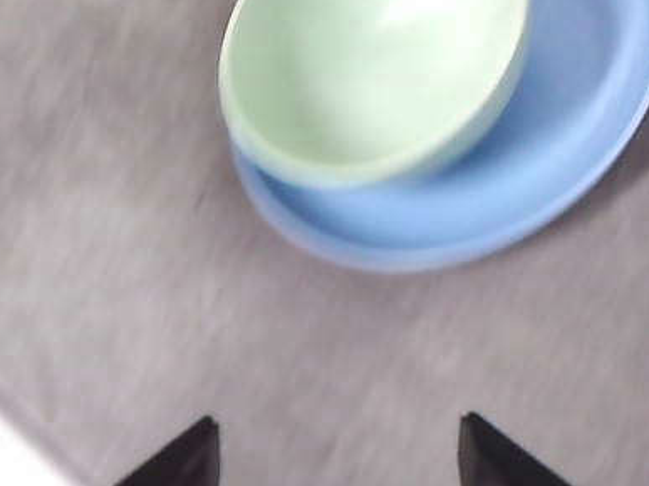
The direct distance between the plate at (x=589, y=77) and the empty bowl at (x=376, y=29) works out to 4 inches.
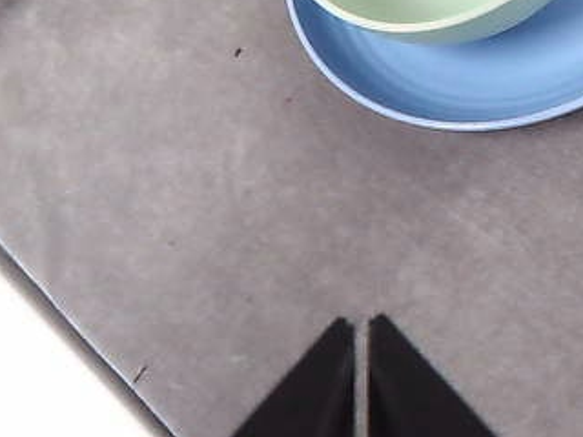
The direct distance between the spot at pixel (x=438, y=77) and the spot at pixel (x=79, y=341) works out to 8 inches.
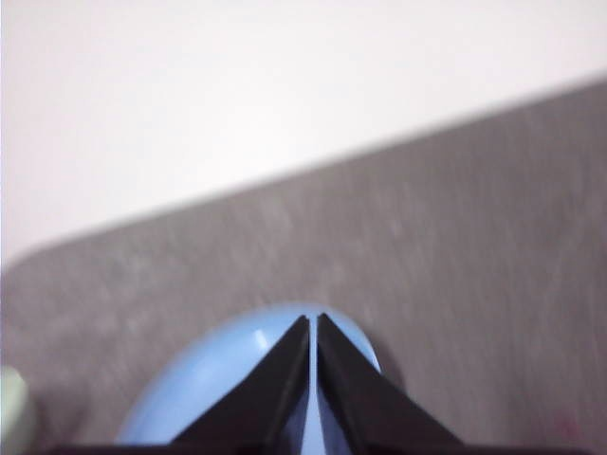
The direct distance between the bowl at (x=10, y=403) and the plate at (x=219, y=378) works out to 7 inches.
